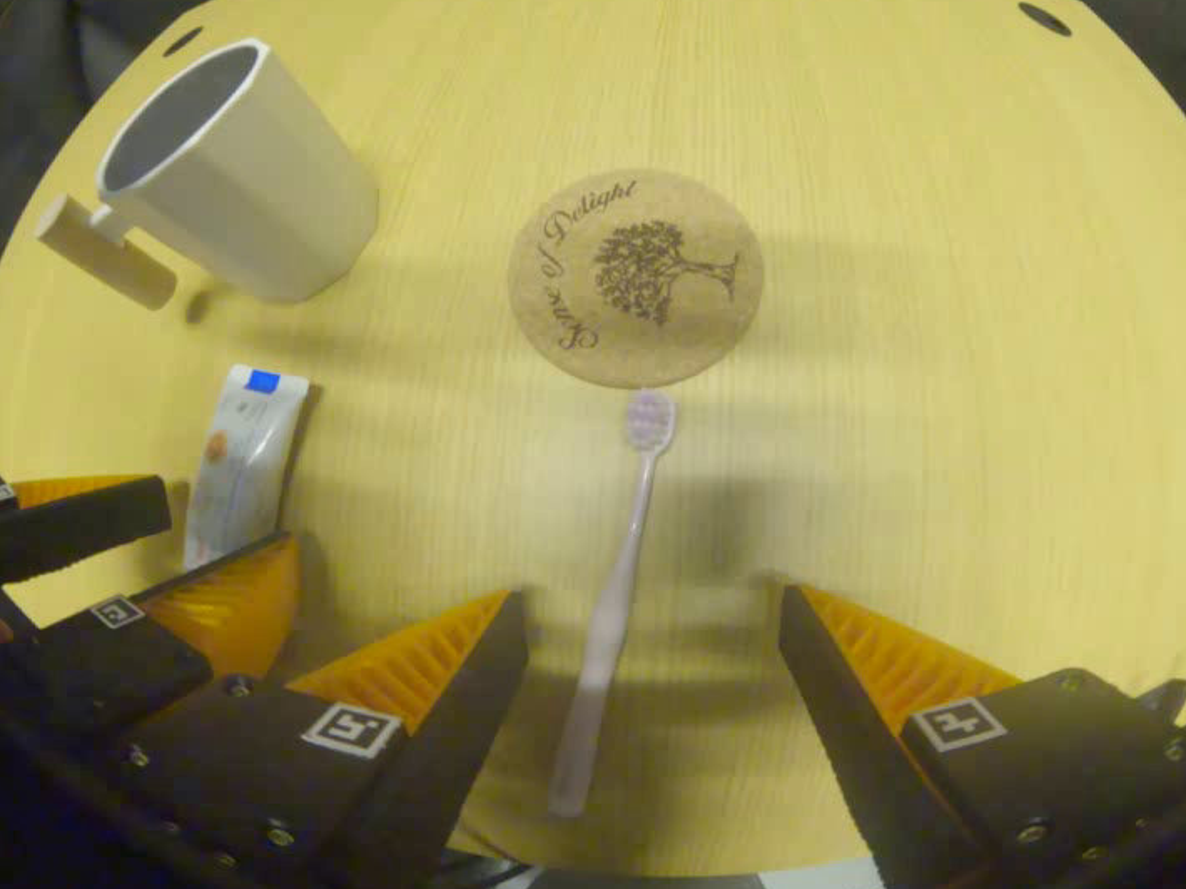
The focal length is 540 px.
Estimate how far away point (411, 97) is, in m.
0.231
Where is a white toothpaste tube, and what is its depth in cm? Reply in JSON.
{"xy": [234, 498], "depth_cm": 15.6}
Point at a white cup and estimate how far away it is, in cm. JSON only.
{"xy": [228, 172], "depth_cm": 11.4}
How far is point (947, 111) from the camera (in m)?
0.227
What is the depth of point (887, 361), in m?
0.190
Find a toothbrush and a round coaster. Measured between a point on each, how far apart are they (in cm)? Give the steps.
Toothbrush: at (650, 415), depth ~ 18.5 cm
Round coaster: at (635, 273), depth ~ 19.6 cm
Difference in the image plane ~ 5.9 cm
Depth difference = 19.6 - 18.5 = 1.1 cm
Total distance = sqrt(difference in the image plane**2 + depth difference**2) = sqrt(5.9**2 + 1.1**2) = 6.0 cm
